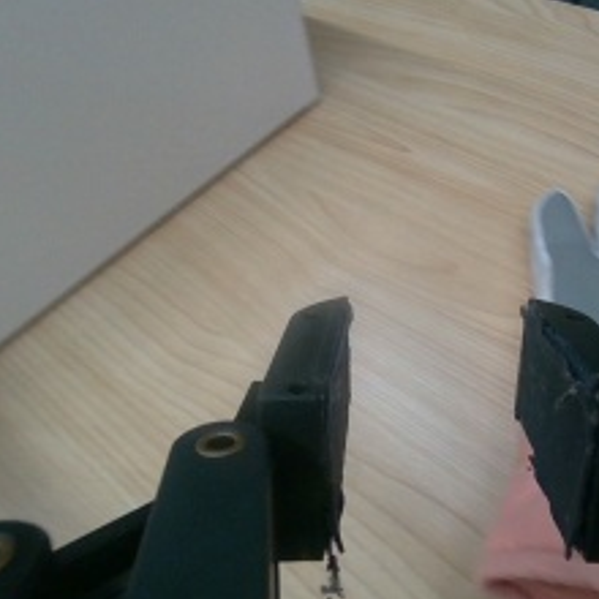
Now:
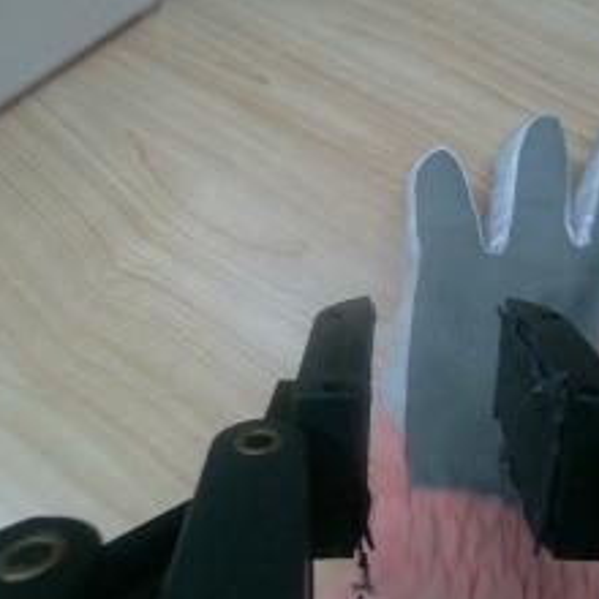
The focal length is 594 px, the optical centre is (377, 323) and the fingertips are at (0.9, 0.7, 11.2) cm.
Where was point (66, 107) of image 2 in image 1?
[261, 176]
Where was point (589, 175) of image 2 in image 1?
out of view
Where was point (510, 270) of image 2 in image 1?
out of view
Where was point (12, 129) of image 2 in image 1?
[224, 193]
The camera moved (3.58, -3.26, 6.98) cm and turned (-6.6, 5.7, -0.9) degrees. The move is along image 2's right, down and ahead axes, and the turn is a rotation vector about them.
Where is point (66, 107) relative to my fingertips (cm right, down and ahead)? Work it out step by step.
In image 1: (261, 176)
Lens distortion: small
Corrected for the turn = (261, 176) rotated by (6.6, -5.7, 0.9) degrees = (196, 94)
Parallax in x = 196 - 66 = 130 px
Pixels from centre = 196 - 377 = -181 px
Depth = (focal length * move right - pixels from centre * move ahead) / parallax = (594 * 3.58 - (-181) * 6.98) / 130 = (2126.52 - (-1263.38)) / 130 = 3389.9 / 130 = 26.1 cm
Right of the camera ~ -13.8 cm
Down from the camera ~ -9.6 cm
From the fingertips = (right, down, depth) - fingertips = (-13.8, -9.6, 26.1) - (0.9, 0.7, 11.2) = (-14.7, -10.3, 14.9) cm
Would the fingertips close on that exact spot? no
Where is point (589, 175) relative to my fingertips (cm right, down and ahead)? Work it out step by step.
In image 1: out of view, so can't triangulate
Estimated depth ~ 19.8 cm
Right of the camera = (x - centre x) * depth / focal length = (589 - 377) * 19.8 / 594 = 7.1 cm
Down from the camera = (y - centre y) * depth / focal length = (175 - 323) * 19.8 / 594 = -4.9 cm
From the fingertips = (right, down, depth) - fingertips = (7.1, -4.9, 19.8) - (0.9, 0.7, 11.2) = (6.2, -5.6, 8.6) cm
Would the fingertips close on that exact spot? no
